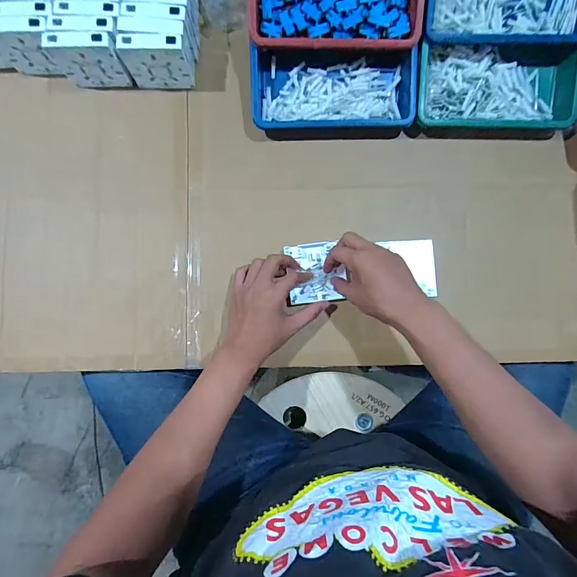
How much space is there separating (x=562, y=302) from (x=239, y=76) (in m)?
0.590

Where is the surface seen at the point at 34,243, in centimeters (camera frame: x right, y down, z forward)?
(-37.9, -6.6, 54.5)

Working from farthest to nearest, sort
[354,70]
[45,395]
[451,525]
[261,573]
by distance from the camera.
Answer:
1. [45,395]
2. [354,70]
3. [451,525]
4. [261,573]

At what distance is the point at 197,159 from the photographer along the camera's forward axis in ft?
1.814

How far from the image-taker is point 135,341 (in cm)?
53.0

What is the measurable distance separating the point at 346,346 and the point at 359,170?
0.934 ft

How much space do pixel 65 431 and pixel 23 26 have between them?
1182 mm

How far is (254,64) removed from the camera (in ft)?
1.678

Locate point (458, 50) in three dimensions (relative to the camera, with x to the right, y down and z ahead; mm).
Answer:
(246, -344, 530)

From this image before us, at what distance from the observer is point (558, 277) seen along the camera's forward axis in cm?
54.5

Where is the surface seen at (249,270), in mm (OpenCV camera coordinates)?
(-53, -25, 506)

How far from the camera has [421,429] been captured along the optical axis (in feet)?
1.686

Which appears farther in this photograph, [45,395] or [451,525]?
[45,395]

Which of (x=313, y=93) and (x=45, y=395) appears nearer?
(x=313, y=93)

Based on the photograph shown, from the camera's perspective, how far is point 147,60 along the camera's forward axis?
503mm

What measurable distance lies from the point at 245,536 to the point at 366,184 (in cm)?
50.4

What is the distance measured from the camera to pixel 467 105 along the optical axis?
545 millimetres

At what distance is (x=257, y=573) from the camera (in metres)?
0.257

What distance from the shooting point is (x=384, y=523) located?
27.2 cm

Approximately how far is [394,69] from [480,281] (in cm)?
34.2

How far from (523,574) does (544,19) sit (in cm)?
65.3

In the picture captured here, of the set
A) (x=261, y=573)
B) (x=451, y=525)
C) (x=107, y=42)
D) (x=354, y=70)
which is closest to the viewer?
(x=261, y=573)
